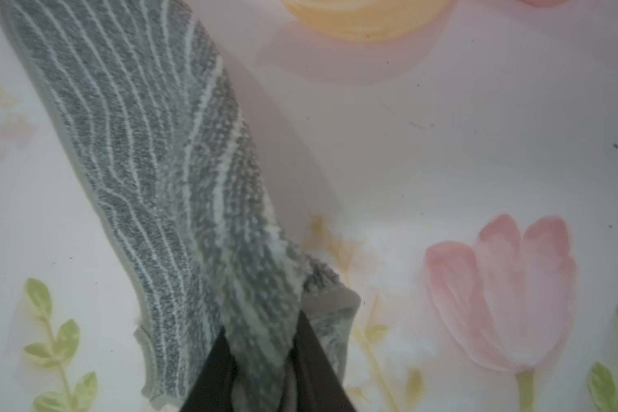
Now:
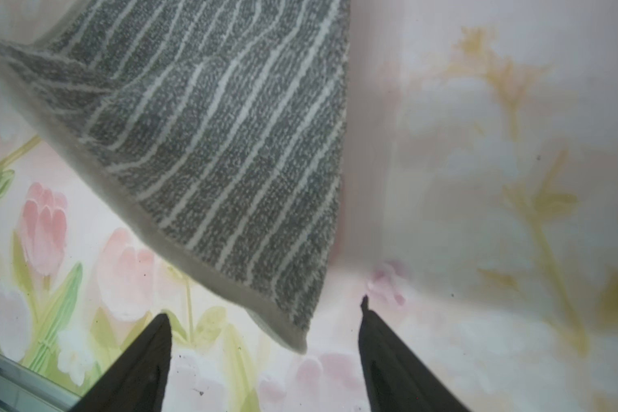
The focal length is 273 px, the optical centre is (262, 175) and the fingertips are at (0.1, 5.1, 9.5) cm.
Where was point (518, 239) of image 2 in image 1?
[360, 360]
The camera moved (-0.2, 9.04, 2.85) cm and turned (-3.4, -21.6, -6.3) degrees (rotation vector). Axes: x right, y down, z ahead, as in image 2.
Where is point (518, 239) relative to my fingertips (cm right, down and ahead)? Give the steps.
In image 1: (360, 360)
Lens distortion: small
Corrected for the turn = (360, 360) rotated by (3.4, 21.6, 6.3) degrees = (466, 392)
Parallax in y = 392 - 239 = 153 px
Pixels from centre = 392 - 175 = 217 px
Depth = (focal length * move down - pixels from centre * move ahead) / parallax = (273 * 9.04 - 217 * 2.85) / 153 = (2467.92 - 618.45) / 153 = 1849.47 / 153 = 12.1 cm
Right of the camera ~ 11.4 cm
Down from the camera ~ 2.6 cm
Offset = (right, down, depth) - fingertips = (11.4, 2.6, 12.1) - (0.1, 5.1, 9.5) = (11.3, -2.5, 2.6) cm
Would closing now pinch that exact spot? no
